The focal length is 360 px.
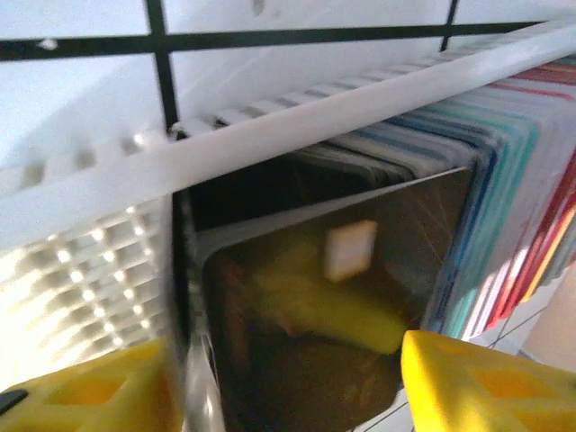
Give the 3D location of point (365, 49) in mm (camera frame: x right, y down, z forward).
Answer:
(24, -53, 110)

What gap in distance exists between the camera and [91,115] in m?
0.080

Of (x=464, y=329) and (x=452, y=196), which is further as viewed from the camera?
(x=464, y=329)

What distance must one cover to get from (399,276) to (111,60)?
0.078m

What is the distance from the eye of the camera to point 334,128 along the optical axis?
6.7cm

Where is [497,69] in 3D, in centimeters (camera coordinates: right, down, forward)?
(5.0, -3.6, 8.4)

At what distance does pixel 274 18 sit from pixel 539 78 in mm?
70

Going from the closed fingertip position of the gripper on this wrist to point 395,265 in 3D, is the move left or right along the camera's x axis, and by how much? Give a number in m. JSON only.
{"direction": "right", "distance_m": 0.020}

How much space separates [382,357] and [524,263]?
6.0cm

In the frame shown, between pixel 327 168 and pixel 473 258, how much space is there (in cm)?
5.2

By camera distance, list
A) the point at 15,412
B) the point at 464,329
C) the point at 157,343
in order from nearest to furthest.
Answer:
the point at 15,412, the point at 157,343, the point at 464,329

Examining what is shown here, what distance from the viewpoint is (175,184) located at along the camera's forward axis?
57 mm

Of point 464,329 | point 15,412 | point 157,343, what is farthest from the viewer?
point 464,329

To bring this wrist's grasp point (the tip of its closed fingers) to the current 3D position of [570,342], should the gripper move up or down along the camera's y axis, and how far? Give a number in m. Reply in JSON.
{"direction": "down", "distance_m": 0.118}

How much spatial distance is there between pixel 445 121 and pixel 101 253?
0.298 feet

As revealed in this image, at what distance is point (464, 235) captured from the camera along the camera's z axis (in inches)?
3.20

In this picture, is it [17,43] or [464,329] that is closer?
[17,43]

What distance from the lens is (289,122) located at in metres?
0.062

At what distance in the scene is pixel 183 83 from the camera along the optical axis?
8.7cm

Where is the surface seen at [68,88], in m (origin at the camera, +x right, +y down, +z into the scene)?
(-0.047, -0.028, 0.076)

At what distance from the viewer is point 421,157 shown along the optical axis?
0.213 ft

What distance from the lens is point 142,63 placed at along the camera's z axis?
8.1 cm

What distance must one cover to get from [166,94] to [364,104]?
0.049 meters

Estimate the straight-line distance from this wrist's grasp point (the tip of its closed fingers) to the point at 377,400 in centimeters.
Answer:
2.8

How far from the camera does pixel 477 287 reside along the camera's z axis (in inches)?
3.95

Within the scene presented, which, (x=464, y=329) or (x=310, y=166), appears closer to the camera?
(x=310, y=166)

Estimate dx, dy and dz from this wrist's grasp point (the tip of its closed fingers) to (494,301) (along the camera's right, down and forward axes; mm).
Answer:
(65, -8, 22)
